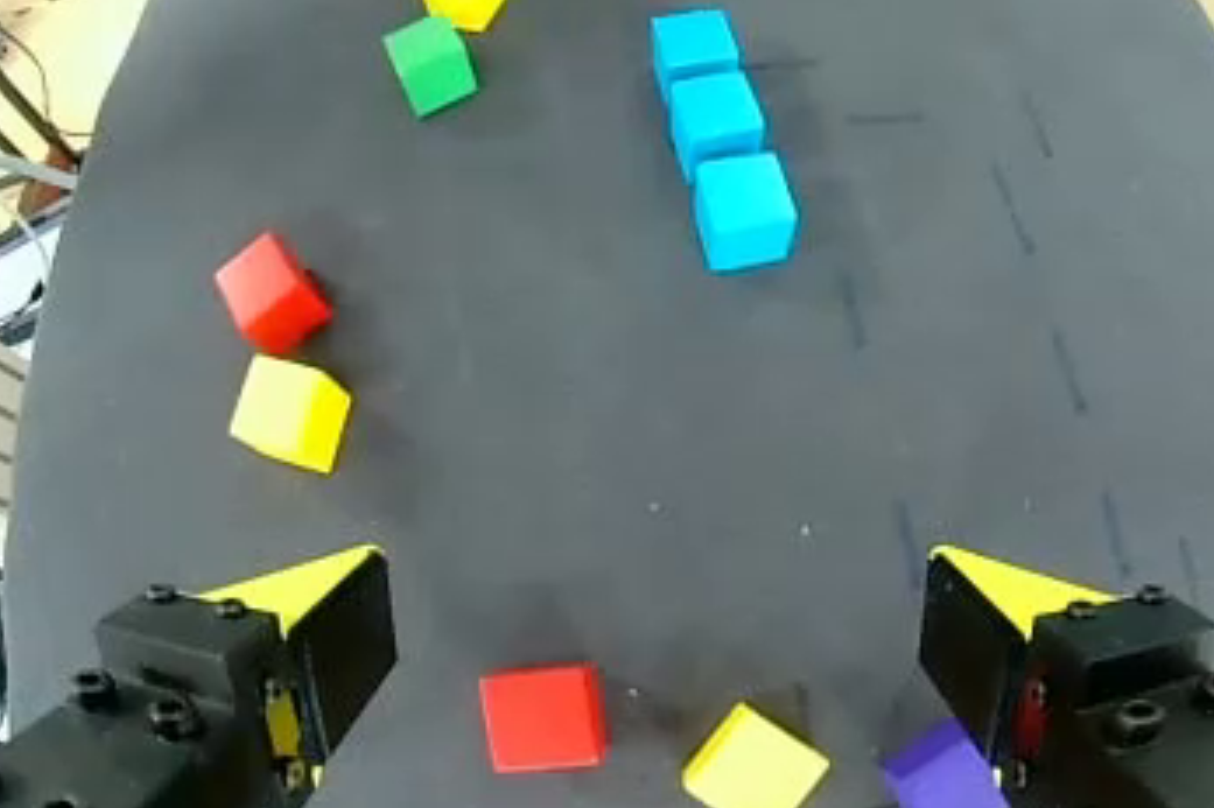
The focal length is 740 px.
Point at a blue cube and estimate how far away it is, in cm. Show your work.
Pixel: (743, 201)
Edge pixels: (738, 159), (753, 263)
Size in pixels = √((753 - 738)² + (263 - 159)²) = 105 px
True size ≈ 3.8 cm
Depth = focal length · true size / size in pixels = 740 · 3.8 / 105 = 26.8 cm
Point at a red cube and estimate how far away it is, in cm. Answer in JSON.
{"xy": [540, 711], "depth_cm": 18.2}
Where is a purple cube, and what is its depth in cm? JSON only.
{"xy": [935, 778], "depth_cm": 17.2}
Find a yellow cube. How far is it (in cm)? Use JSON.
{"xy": [750, 771], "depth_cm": 17.4}
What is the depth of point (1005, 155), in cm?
30.3
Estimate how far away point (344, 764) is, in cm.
19.6
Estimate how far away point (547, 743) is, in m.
0.18
